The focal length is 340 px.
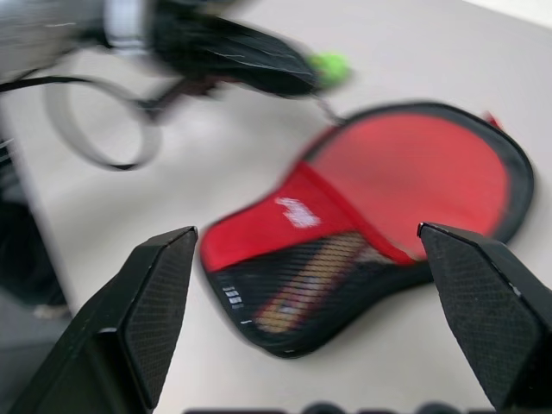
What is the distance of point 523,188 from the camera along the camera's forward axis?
10.77 inches

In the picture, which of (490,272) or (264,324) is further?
(264,324)

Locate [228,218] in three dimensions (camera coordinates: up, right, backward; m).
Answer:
(-0.010, -0.037, -0.290)

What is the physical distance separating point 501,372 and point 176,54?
0.706ft

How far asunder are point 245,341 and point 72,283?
0.528 ft

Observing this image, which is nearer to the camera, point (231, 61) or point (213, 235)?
point (231, 61)

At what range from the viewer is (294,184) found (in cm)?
29.9

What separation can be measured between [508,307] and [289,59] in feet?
0.531

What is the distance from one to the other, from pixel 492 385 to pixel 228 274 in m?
0.205

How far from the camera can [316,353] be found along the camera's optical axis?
230mm

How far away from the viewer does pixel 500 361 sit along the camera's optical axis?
68 mm

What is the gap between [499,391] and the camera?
2.68 inches

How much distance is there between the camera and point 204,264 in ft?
0.879

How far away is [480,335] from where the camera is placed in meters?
0.074

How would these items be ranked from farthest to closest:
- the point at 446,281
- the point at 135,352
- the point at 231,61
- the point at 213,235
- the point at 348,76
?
1. the point at 348,76
2. the point at 213,235
3. the point at 231,61
4. the point at 446,281
5. the point at 135,352

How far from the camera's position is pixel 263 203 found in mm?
291

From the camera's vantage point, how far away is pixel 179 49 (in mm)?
204

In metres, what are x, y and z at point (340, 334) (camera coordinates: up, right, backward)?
(-0.089, 0.047, -0.235)

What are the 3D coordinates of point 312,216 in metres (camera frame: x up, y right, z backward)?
(-0.008, 0.033, -0.279)

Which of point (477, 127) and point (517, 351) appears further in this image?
point (477, 127)

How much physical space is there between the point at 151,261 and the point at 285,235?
203 millimetres

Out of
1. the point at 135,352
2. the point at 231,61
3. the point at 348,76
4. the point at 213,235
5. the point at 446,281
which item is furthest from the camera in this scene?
the point at 348,76
